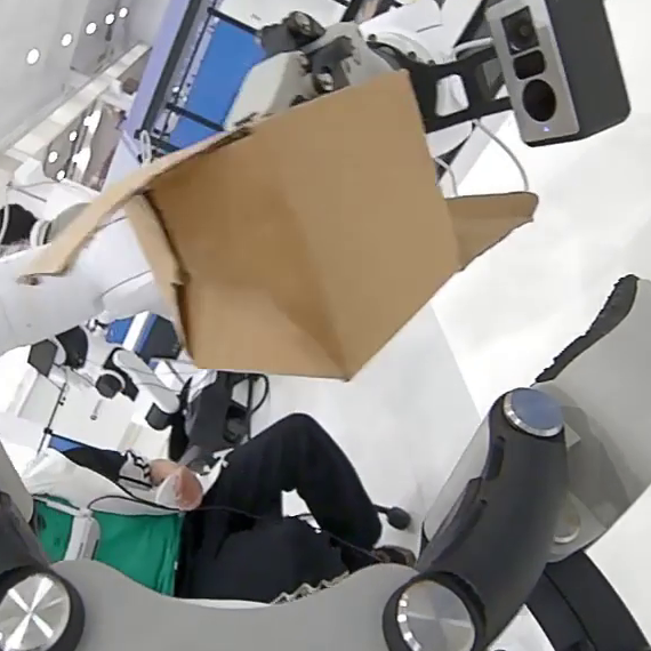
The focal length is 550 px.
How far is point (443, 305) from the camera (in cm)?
57.5
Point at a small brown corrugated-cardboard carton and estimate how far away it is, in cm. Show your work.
Pixel: (296, 235)
Endpoints: (200, 144), (378, 347)
Apparent size = sqrt((378 - 200)^2 + (347 - 144)^2) = 270 px
Physical size: about 8.1 cm
Distance from the camera = focal length * physical size / apparent size = 550 * 8.1 / 270 = 16.5 cm
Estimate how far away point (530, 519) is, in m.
0.07
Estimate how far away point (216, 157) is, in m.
0.16
